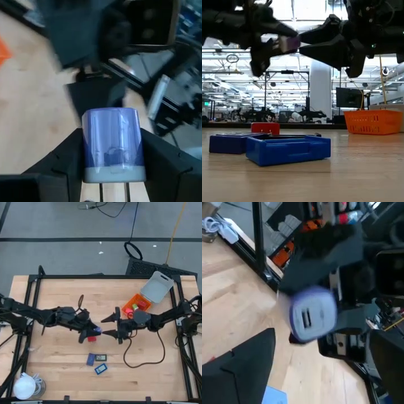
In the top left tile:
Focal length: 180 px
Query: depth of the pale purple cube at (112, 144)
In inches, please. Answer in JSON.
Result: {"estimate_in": 3.2}
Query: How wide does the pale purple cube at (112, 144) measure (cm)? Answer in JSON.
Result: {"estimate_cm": 2.7}
